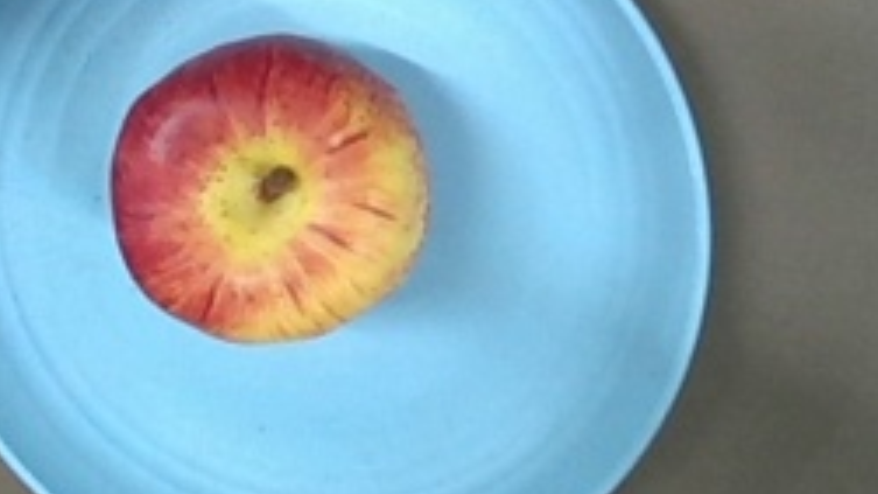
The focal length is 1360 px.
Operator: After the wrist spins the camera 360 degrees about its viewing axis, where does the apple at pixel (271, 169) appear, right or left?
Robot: left
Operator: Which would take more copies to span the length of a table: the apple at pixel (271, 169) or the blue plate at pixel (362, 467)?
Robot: the apple
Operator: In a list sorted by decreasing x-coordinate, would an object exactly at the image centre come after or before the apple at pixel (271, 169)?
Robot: before
